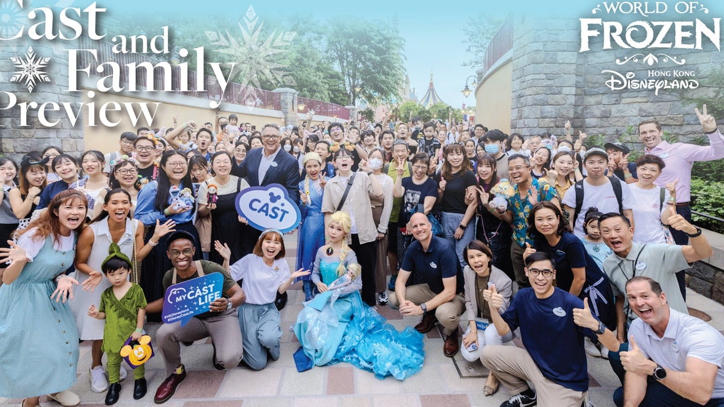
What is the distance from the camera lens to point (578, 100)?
10003mm

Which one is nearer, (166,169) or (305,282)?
(166,169)

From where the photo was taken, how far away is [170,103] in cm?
1349

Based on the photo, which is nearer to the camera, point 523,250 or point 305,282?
point 523,250

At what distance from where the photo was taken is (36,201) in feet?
13.7

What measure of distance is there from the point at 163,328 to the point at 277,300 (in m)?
1.53

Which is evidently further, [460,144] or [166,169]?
[460,144]

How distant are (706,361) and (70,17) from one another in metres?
12.2

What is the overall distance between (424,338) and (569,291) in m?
1.35

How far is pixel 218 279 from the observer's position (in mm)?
3222

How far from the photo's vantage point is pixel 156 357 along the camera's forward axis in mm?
3694

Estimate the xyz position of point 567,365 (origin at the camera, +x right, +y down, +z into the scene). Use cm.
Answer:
(132, 104, 273)

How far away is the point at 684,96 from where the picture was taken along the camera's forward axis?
347 inches

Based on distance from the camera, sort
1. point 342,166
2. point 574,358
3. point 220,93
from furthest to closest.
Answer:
1. point 220,93
2. point 342,166
3. point 574,358

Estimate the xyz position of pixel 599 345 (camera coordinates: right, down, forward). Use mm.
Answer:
(2035, 1219, 3650)

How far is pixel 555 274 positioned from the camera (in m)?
3.21

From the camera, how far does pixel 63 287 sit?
8.97ft

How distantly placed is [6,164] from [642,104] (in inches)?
451

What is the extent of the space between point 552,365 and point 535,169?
2685 millimetres

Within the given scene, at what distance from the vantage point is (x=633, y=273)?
3.14 meters

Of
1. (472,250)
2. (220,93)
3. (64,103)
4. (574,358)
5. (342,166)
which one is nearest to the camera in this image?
(574,358)

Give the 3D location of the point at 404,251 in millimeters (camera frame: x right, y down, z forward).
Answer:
(507, 569, 4997)

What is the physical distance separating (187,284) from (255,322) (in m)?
0.72
